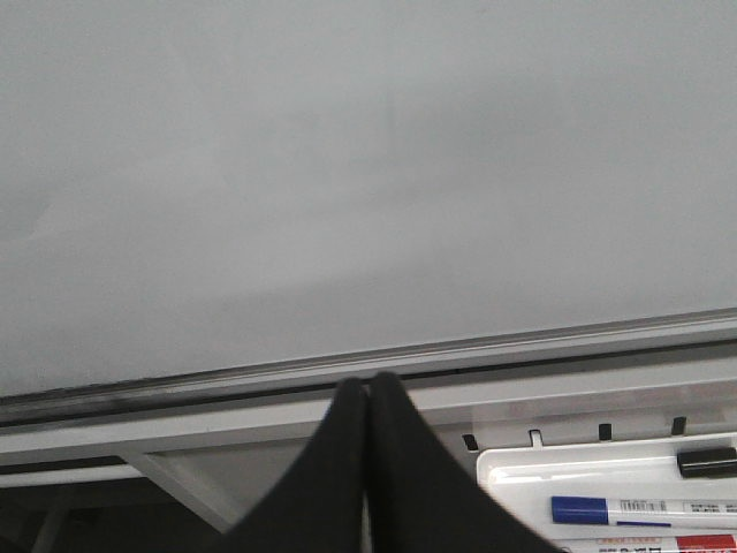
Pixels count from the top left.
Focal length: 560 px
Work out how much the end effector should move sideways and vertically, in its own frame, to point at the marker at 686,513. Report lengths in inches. Right: 7 inches, down: 6 inches.
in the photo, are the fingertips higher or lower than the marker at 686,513 Higher.
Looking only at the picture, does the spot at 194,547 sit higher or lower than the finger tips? Lower.
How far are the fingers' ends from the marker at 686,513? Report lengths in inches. 11 inches.
